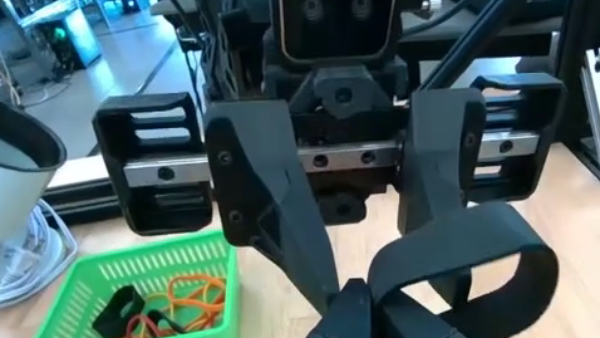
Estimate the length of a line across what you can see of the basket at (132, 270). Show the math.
Actual size ≈ 15.5 cm
Opposite edges: (39, 332), (237, 292)
Apparent size = √((237 − 39)² + (332 − 292)²) = 202 px
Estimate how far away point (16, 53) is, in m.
3.632
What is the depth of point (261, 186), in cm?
12.7
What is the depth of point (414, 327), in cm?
7.7
